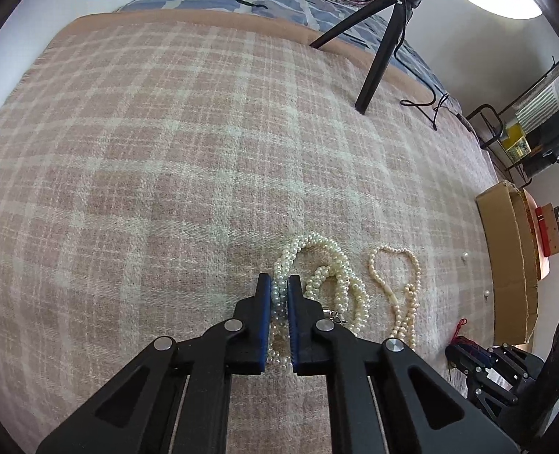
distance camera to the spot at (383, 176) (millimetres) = 193
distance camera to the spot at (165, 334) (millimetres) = 102
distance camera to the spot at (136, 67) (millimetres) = 148
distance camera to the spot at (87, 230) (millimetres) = 102
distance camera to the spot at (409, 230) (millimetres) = 183
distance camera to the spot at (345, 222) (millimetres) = 162
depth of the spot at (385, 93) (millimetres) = 265
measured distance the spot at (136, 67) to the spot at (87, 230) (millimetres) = 168
